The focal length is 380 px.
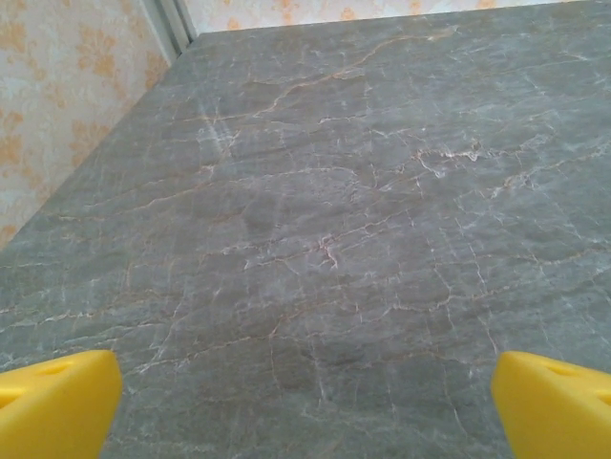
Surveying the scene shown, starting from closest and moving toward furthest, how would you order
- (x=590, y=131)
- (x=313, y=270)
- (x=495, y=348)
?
1. (x=495, y=348)
2. (x=313, y=270)
3. (x=590, y=131)

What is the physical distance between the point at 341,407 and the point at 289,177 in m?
0.146

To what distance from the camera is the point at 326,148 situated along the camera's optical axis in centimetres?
26.0

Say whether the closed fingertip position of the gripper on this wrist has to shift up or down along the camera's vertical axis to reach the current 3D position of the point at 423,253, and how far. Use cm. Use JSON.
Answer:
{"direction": "up", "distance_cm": 2.3}

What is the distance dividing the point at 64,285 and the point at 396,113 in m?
0.246

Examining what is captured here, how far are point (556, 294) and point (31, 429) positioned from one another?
0.616 feet

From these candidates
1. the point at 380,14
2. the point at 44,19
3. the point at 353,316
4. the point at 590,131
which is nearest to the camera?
the point at 353,316

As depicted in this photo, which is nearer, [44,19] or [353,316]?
[353,316]

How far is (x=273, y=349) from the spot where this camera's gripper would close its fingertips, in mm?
82

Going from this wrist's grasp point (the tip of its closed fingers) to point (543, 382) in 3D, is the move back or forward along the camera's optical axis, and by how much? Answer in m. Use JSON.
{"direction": "back", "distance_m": 0.018}

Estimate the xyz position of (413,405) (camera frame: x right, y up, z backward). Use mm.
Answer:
(44, -69, -146)

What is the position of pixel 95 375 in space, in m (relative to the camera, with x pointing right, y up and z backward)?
(-0.046, -0.033, -0.084)

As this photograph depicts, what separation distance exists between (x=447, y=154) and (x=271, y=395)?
174mm

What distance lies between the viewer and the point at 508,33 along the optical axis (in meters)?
0.317

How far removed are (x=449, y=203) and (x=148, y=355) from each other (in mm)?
176

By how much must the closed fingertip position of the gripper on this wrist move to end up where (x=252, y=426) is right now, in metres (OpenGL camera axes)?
(-0.021, -0.045, -0.058)

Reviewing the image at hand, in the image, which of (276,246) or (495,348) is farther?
(276,246)

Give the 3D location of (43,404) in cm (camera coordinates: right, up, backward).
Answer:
(-4.7, -3.2, -6.8)

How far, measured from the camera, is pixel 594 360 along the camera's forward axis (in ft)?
0.474

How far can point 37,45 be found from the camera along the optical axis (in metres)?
0.324

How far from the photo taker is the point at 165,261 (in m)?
0.220

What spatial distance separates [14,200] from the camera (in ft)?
1.033

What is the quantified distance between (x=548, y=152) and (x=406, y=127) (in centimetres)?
8.7

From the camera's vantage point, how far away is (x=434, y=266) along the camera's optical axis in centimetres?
18.4

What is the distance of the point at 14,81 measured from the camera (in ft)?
1.009

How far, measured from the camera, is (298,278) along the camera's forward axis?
19.5cm

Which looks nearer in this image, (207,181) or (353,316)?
(353,316)
